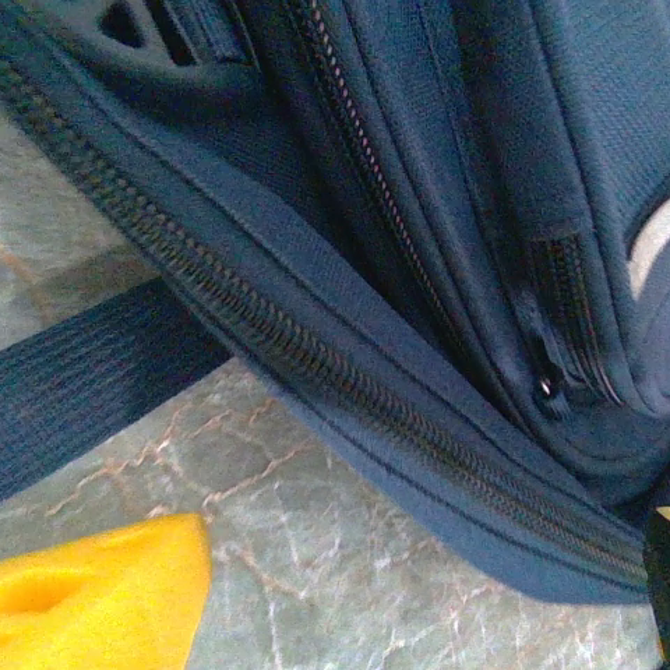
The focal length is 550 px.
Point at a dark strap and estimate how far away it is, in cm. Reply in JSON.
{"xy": [71, 384], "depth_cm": 11.0}
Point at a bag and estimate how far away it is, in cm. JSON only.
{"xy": [485, 229], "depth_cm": 11.0}
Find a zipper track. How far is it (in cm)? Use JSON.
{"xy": [310, 27], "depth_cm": 8.6}
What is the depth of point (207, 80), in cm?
8.9
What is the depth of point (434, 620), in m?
0.17
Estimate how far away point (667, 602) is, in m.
0.09
